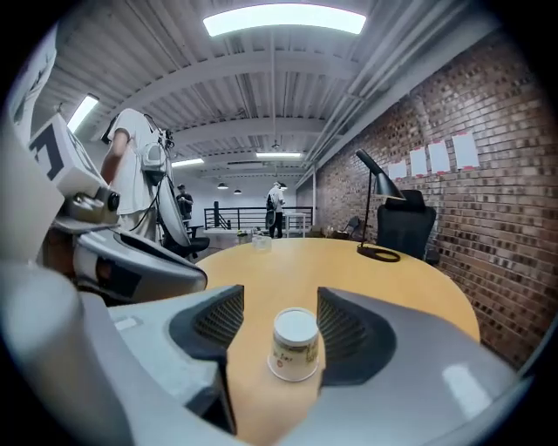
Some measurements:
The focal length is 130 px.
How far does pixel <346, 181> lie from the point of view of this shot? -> Looks like 2.74 m.
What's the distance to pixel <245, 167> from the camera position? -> Approximately 4.79 m.
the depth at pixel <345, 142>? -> It's about 2.59 m away.
